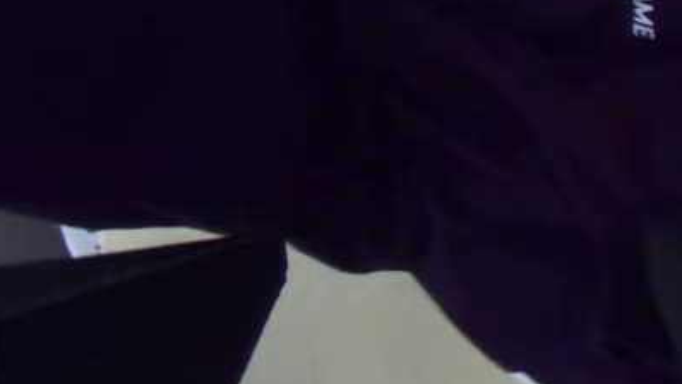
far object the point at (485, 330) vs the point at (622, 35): the point at (485, 330)
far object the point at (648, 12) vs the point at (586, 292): the point at (586, 292)
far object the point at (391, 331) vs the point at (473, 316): the point at (391, 331)
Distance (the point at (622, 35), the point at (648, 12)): 0.01m
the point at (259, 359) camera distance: 0.42m
